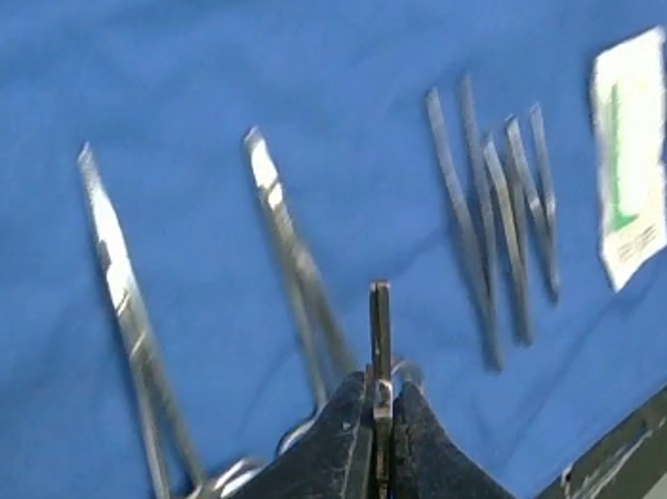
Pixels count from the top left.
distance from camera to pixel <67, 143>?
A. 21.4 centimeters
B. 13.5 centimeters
A.
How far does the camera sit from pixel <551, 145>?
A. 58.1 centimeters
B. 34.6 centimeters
B.
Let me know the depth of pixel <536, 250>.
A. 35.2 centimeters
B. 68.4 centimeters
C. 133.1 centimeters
A.
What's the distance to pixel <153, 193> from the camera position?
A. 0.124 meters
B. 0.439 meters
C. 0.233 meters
C.
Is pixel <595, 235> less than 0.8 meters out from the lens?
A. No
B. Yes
B.
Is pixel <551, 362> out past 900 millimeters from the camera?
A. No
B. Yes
A.
